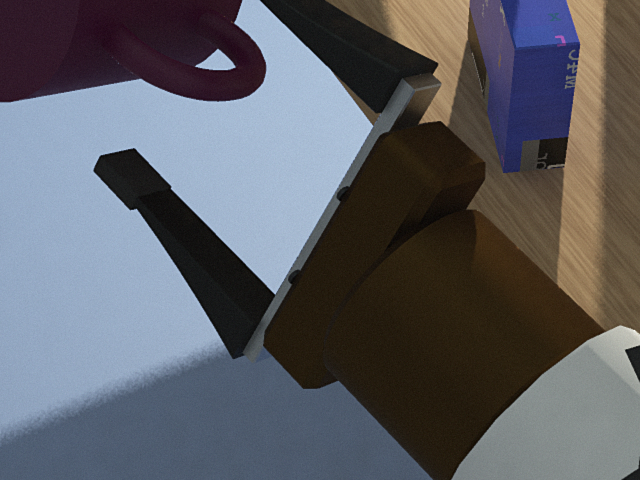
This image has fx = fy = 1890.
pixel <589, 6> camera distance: 92.0 cm
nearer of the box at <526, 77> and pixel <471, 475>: Pixel <471, 475>
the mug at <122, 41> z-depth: 58.5 cm
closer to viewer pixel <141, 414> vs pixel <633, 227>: Pixel <633, 227>
